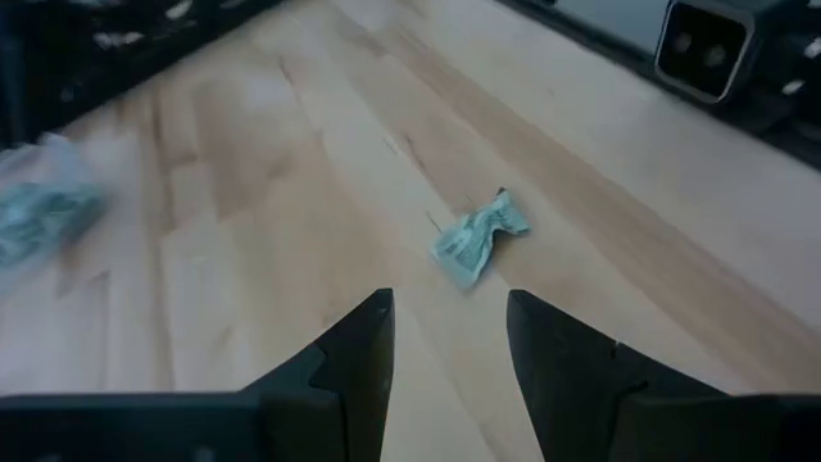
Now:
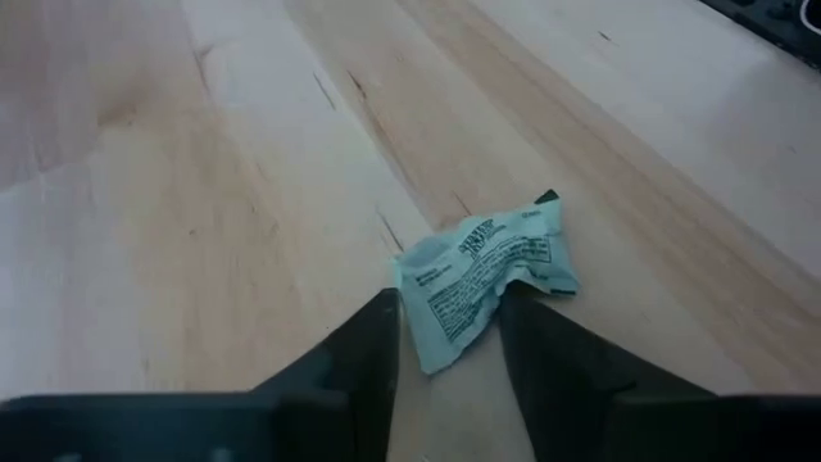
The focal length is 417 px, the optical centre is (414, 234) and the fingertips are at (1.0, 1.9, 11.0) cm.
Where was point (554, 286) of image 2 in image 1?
[517, 229]
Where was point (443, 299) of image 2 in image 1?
[462, 256]
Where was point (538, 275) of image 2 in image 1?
[504, 229]
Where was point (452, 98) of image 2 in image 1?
[461, 142]
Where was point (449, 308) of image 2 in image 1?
[466, 258]
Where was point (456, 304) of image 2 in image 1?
[469, 254]
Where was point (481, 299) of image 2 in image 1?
[482, 246]
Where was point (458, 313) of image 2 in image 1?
[471, 257]
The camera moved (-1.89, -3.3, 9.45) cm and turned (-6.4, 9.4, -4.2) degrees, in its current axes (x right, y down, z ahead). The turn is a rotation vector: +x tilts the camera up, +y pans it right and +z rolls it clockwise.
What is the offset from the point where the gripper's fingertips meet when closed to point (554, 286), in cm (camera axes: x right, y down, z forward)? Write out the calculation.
Match in image 1: (517, 229)
Lens distortion: small
Without the rotation = (517, 229) rotated by (6.4, -9.4, 4.2) degrees = (449, 188)
Disparity in x = 449 - 554 = -105 px
Pixels from centre = 449 - 414 = 35 px
Depth = (focal length * move right - pixels from centre * move ahead) / disparity = (417 * (-1.89) - 35 * 9.45) / (-105) = (-788.13 - 330.75) / (-105) = -1118.88 / (-105) = 10.7 cm
Right of the camera = (x - centre x) * depth / focal length = (554 - 414) * 10.7 / 417 = 3.6 cm
Down from the camera = (y - centre y) * depth / focal length = (286 - 234) * 10.7 / 417 = 1.3 cm
From the fingertips = (right, down, depth) - fingertips = (3.6, 1.3, 10.7) - (1.0, 1.9, 11.0) = (2.6, -0.6, -0.3) cm
Would the fingertips close on that exact spot? maybe
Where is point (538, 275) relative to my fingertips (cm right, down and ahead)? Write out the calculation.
Match in image 1: (504, 229)
Lens distortion: small
Without the rotation = (504, 229) rotated by (6.4, -9.4, 4.2) degrees = (436, 187)
Disparity in x = 436 - 538 = -102 px
Pixels from centre = 436 - 414 = 22 px
Depth = (focal length * move right - pixels from centre * move ahead) / disparity = (417 * (-1.89) - 22 * 9.45) / (-102) = (-788.13 - 207.9) / (-102) = -996.03 / (-102) = 9.8 cm
Right of the camera = (x - centre x) * depth / focal length = (538 - 414) * 9.8 / 417 = 2.9 cm
Down from the camera = (y - centre y) * depth / focal length = (275 - 234) * 9.8 / 417 = 1.0 cm
From the fingertips = (right, down, depth) - fingertips = (2.9, 1.0, 9.8) - (1.0, 1.9, 11.0) = (1.9, -0.9, -1.2) cm
Would the fingertips close on that exact spot? maybe
